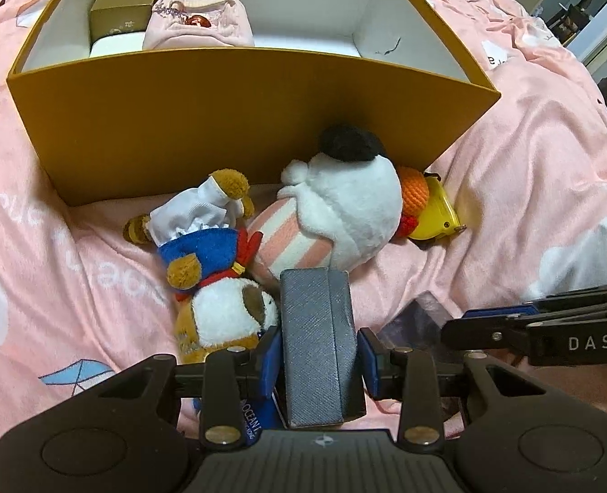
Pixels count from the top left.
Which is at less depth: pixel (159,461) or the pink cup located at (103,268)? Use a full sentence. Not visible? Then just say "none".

none

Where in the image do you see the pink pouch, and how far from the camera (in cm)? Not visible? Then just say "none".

(200,26), 22.1 centimetres

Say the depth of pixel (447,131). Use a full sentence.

The distance between the lens and pixel (447,131) is 22.8 centimetres.

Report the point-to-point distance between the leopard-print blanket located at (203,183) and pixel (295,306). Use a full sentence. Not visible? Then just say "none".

none

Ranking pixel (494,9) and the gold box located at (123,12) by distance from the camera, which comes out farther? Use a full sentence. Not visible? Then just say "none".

Of pixel (494,9) and the gold box located at (123,12), the more distant from the viewpoint is pixel (494,9).

